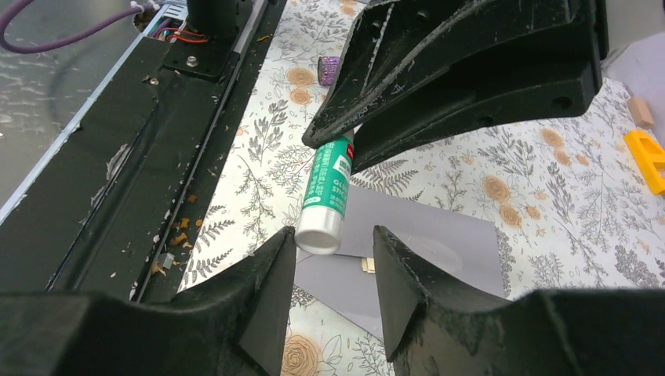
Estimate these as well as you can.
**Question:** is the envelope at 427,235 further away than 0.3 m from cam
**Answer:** yes

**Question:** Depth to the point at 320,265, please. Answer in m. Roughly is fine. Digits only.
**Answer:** 0.33

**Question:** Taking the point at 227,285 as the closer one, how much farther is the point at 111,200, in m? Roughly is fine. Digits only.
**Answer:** 0.23

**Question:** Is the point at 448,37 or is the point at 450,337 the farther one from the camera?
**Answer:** point at 448,37

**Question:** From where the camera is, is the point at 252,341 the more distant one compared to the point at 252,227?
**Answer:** no

